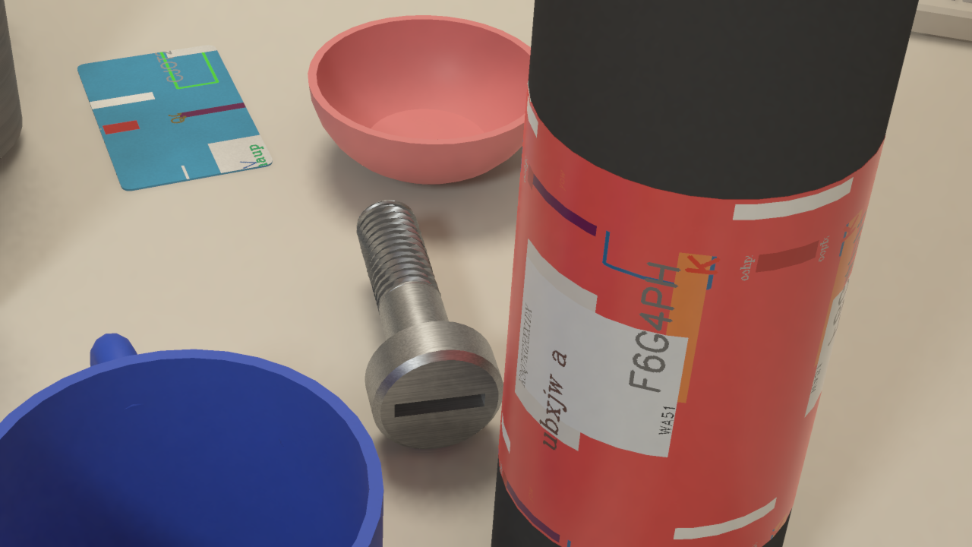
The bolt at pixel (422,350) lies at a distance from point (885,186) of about 22.0 centimetres.
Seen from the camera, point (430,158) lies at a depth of 53.2 centimetres.
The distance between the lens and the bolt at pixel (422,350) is 44.0 centimetres.
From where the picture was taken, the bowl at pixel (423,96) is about 59.7 centimetres away.
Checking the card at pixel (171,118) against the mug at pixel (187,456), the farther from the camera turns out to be the card.
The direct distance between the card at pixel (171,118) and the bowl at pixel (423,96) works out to 9.3 centimetres.
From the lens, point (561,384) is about 35.5 centimetres away.
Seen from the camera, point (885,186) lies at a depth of 57.9 centimetres.
